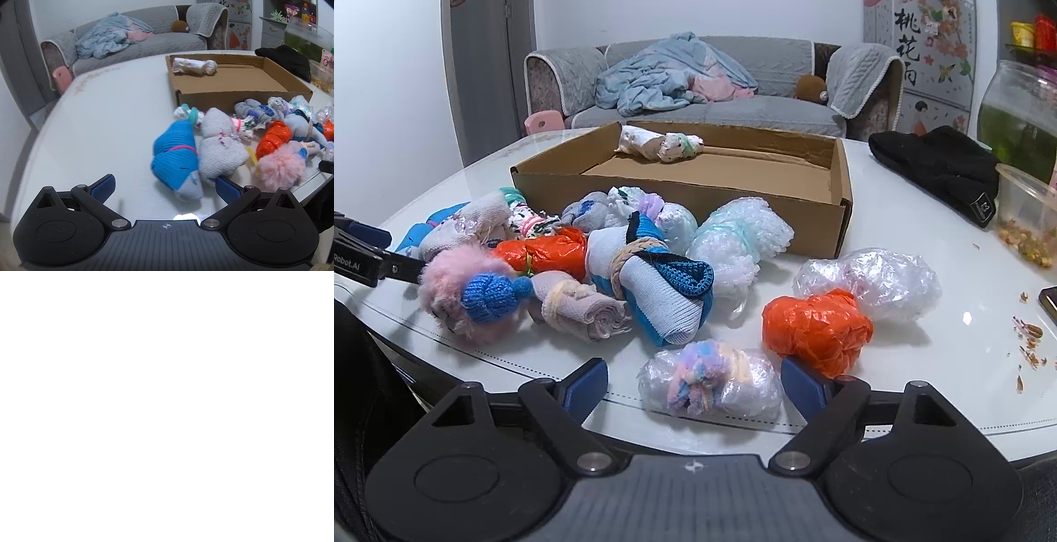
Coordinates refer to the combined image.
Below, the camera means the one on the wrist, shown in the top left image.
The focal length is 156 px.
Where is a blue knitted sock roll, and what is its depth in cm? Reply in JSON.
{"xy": [175, 156], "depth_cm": 14.4}
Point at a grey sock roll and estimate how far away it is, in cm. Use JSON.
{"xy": [221, 146], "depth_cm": 15.0}
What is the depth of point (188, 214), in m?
0.15
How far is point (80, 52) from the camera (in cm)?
108.2
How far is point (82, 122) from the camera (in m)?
0.29
